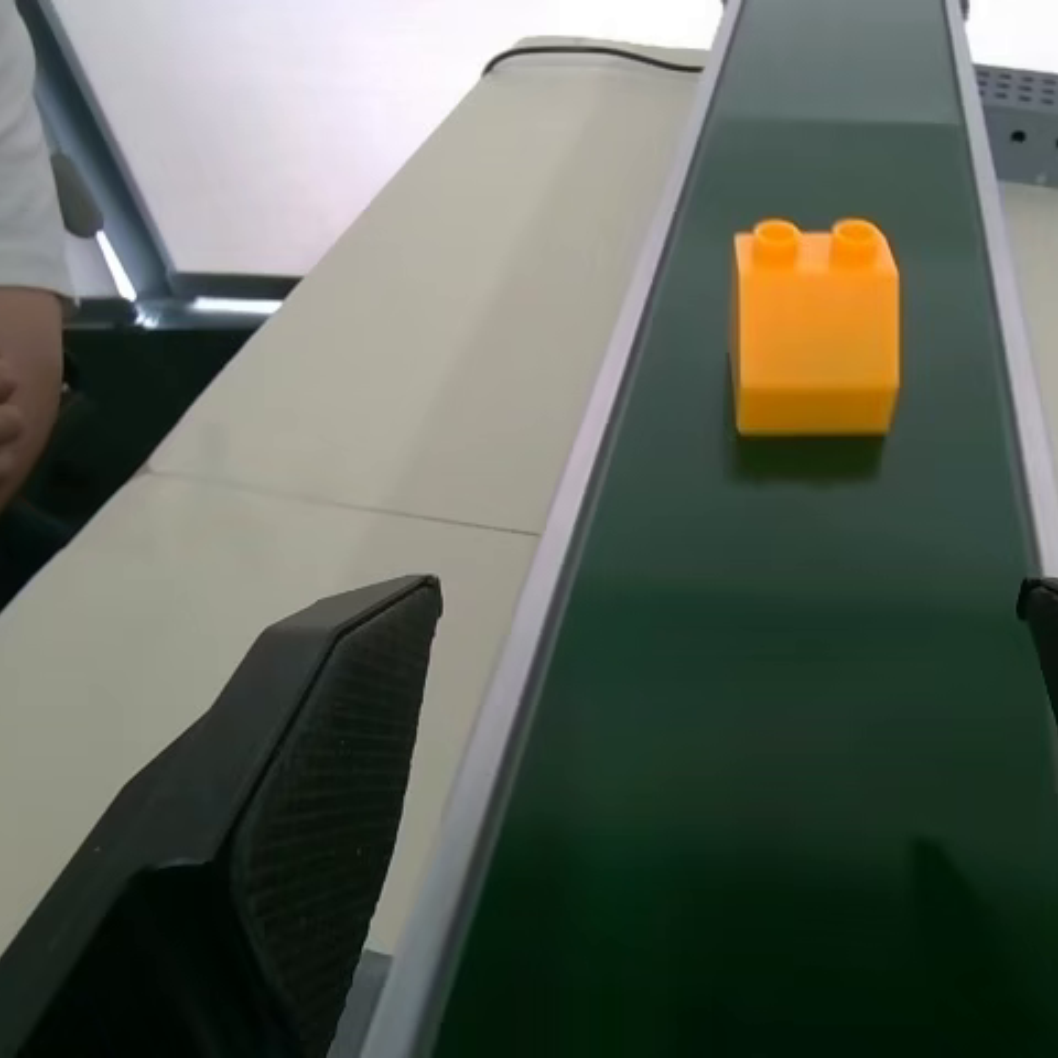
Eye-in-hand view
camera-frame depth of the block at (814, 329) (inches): 6.4
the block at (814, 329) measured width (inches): 1.2
